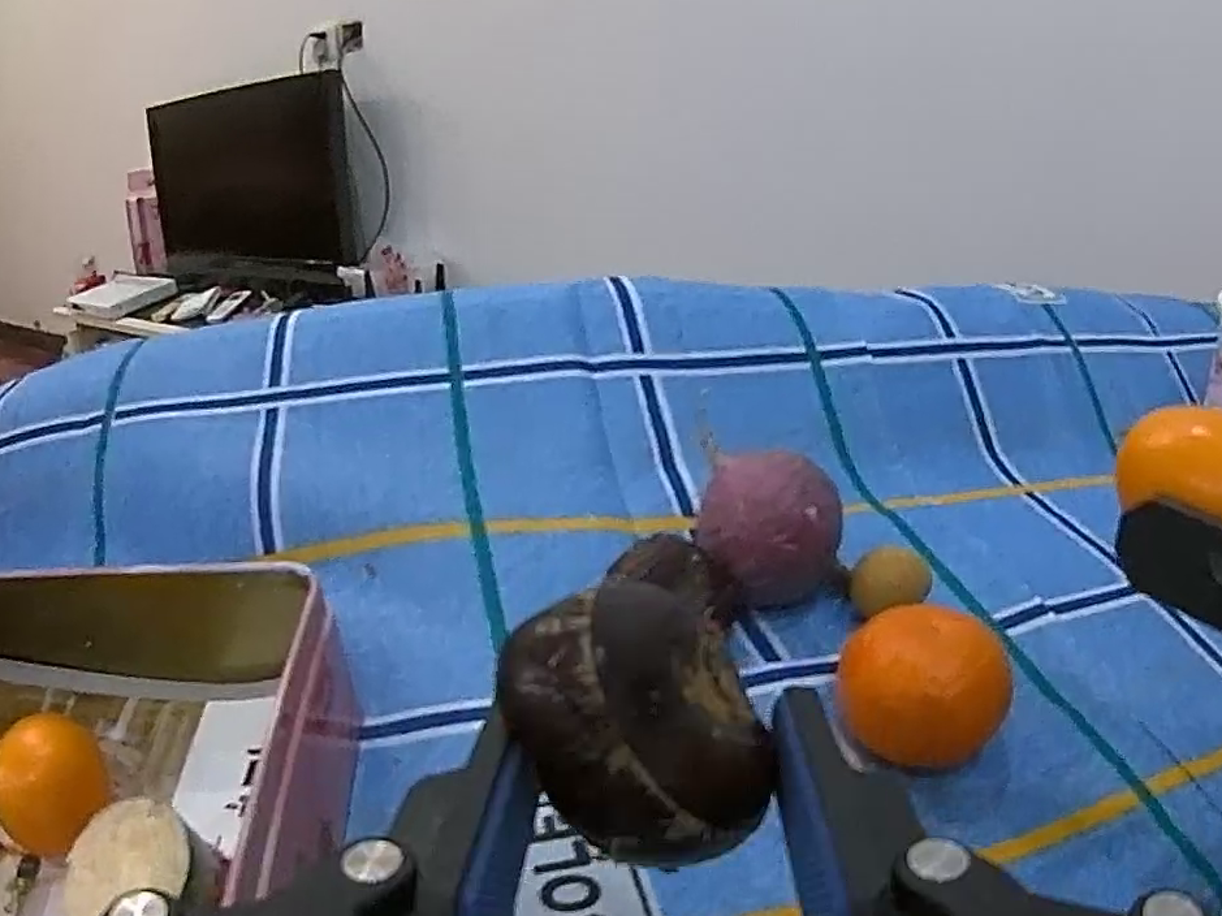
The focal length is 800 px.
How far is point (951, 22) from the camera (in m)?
1.009
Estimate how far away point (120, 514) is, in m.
0.261
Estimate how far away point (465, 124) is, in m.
1.444
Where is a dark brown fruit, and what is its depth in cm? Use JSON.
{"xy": [625, 703], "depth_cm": 9.6}
